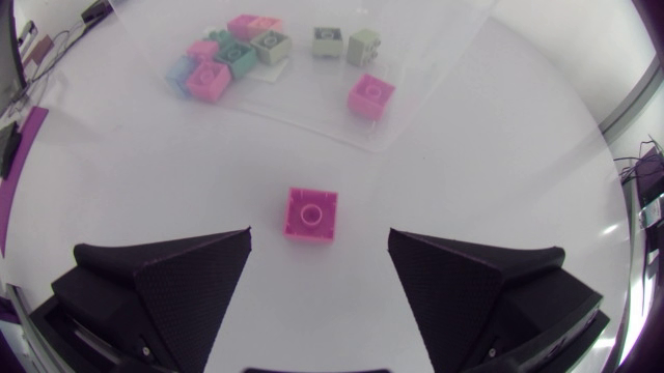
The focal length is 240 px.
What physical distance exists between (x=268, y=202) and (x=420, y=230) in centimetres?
11.5

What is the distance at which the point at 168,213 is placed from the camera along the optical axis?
0.16 meters

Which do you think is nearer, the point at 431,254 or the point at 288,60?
the point at 431,254

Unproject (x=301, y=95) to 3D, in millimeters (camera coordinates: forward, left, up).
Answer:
(210, 20, 73)

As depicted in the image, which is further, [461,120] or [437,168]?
[461,120]

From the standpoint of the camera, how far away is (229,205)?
16.4cm

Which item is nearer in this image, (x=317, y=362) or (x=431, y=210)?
(x=317, y=362)

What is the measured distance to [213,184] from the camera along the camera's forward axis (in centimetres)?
17.0

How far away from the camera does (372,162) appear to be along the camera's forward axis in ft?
0.61

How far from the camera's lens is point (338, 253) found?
15.5 cm

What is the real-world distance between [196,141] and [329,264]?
15.0 centimetres

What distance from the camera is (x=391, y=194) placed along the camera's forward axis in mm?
175

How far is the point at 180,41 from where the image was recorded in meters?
0.26

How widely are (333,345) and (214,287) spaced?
0.10 m

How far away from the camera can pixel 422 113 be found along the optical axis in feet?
0.69

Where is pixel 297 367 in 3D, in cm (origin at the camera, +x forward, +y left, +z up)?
(11.9, 1.7, -12.9)

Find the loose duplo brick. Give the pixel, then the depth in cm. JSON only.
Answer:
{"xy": [310, 216], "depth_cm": 14.7}

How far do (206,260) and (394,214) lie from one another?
0.439ft
